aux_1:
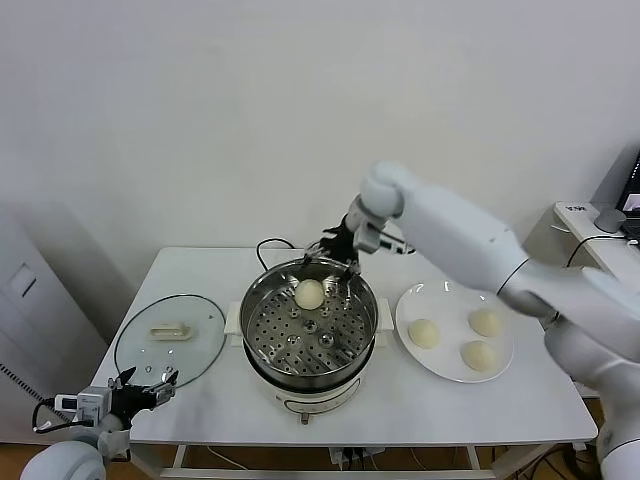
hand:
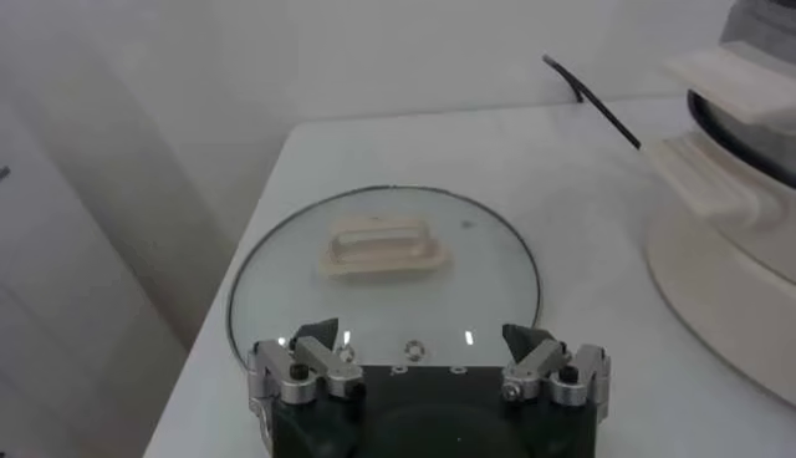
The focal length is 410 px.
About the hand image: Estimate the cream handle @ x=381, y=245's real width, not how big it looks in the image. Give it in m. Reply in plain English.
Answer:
It measures about 0.045m.
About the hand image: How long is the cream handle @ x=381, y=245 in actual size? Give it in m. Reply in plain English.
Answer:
About 0.094m.
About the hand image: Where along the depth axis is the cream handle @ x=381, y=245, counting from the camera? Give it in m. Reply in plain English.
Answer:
Approximately 0.334m.
